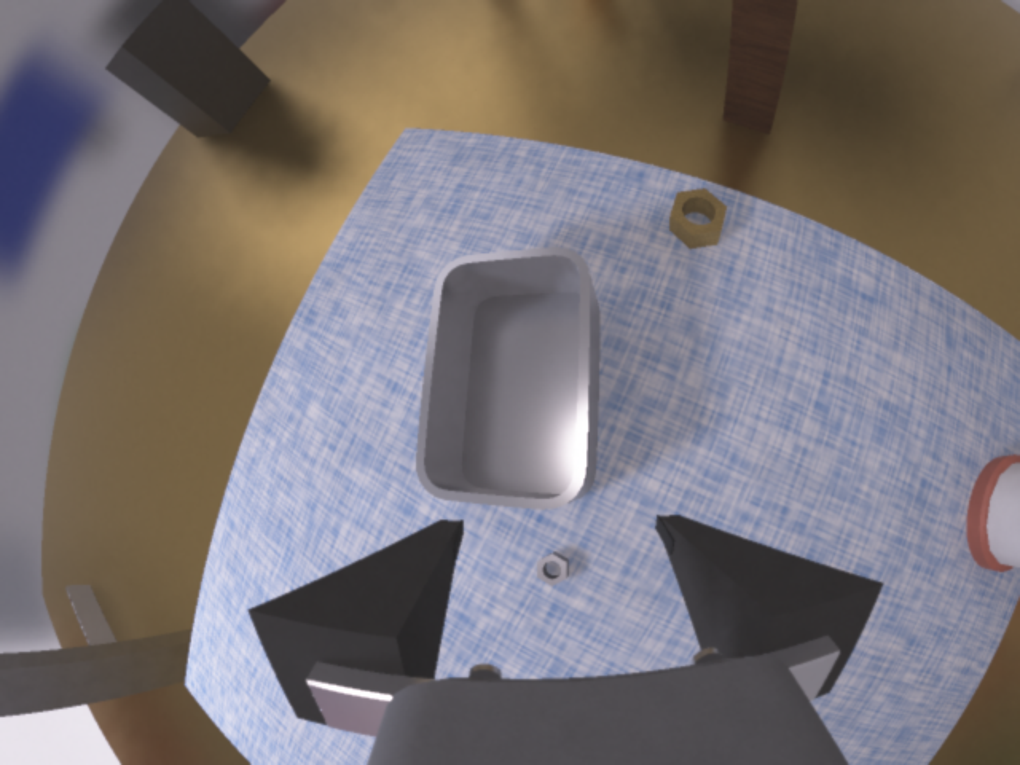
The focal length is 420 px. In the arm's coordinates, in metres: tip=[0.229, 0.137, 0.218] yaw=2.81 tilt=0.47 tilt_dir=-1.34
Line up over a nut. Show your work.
Nut: at (544, 571)
Spot straight below the gripper: (601, 499)
Error right in the picture ≈ -0.037 m
Error up in the picture ≈ -0.048 m
Picture right, in the arm's axes = (cos(yaw), sin(yaw)) = (cos(2.81), sin(2.81)) = (-0.946, 0.326)
Picture up, in the arm's axes = (-sin(yaw), cos(yaw)) = (-0.326, -0.946)
Move = error right · picture right + error up · picture up = -0.037 · (-0.946, 0.326) + (-0.048) · (-0.326, -0.946) = (0.051, 0.033) m
Goal = tip + move = (0.229, 0.137) + (0.051, 0.033) = (0.280, 0.170) m
Length of the move = √(0.051² + 0.033²) = 0.061 m
Lined up before moving (within 0.02 m)? 0.061 ≥ 0.02, so no
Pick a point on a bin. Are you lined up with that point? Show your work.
Bin: at (510, 381)
Spot straight below the gripper: (601, 499)
Error right in the picture ≈ -0.061 m
Error up in the picture ≈ 0.082 m
Picture right, in the arm's axes = (cos(yaw), sin(yaw)) = (cos(2.81), sin(2.81)) = (-0.946, 0.326)
Picture up, in the arm's axes = (-sin(yaw), cos(yaw)) = (-0.326, -0.946)
Move = error right · picture right + error up · picture up = -0.061 · (-0.946, 0.326) + 0.082 · (-0.326, -0.946) = (0.031, -0.097) m
Goal = tip + move = (0.229, 0.137) + (0.031, -0.097) = (0.260, 0.040) m
Length of the move = √(0.031² + (-0.097)²) = 0.102 m
Lined up (within 0.02 m)? 0.102 ≥ 0.02, so no
